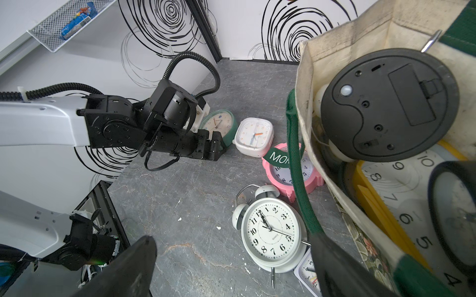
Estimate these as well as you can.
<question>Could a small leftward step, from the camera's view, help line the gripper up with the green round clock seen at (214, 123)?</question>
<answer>Yes</answer>
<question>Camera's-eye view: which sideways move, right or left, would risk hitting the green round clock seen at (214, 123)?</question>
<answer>Left</answer>
